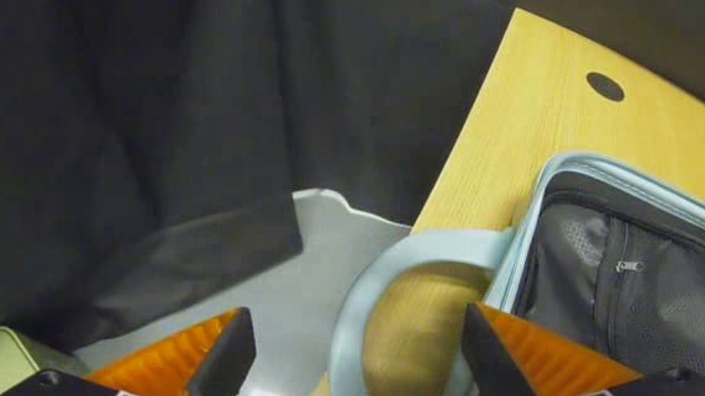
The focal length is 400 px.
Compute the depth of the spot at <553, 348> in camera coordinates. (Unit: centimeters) Estimated at 10.2 cm.
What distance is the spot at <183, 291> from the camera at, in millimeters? Roughly 733 mm.
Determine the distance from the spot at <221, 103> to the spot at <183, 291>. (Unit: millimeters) Best guess: 441 mm.
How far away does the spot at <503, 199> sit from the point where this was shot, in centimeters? That's 26.3 cm.
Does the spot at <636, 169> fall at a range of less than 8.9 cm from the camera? no
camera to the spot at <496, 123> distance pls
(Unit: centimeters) Maybe 31.5 cm.
